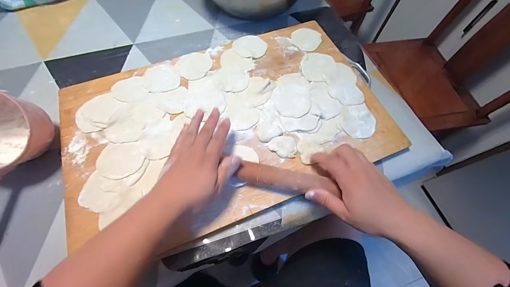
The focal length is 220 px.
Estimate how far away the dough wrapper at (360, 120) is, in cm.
39.1
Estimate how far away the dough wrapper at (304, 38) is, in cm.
47.9
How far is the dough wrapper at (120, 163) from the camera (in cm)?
34.8
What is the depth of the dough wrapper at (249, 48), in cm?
46.3
